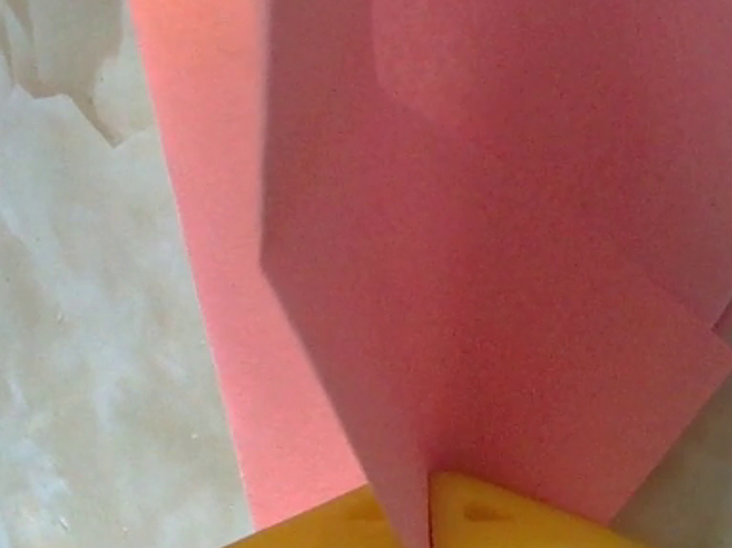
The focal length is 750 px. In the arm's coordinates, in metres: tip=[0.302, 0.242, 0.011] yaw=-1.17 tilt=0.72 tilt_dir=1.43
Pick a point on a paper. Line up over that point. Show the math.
Paper: at (583, 12)
Going straight down, the gripper lands at: (437, 506)
Gap right in the picture ~ 0.020 m
Gap up in the picture ~ 0.059 m
Picture right, in the arm's axes = (cos(yaw), sin(yaw)) = (cos(-1.17), sin(-1.17)) = (0.390, -0.921)
Picture up, in the arm's axes = (-sin(yaw), cos(yaw)) = (0.921, 0.390)
Move = gap right * picture right + gap up * picture up = 0.020 * (0.390, -0.921) + 0.059 * (0.921, 0.390) = (0.062, 0.005) m
Goal = tip + move = (0.302, 0.242) + (0.062, 0.005) = (0.364, 0.247) m
Distance to move = sqrt(0.062**2 + 0.005**2) = 0.062 m
Lined up before moving (within 0.02 m)? 0.062 >= 0.02, so no
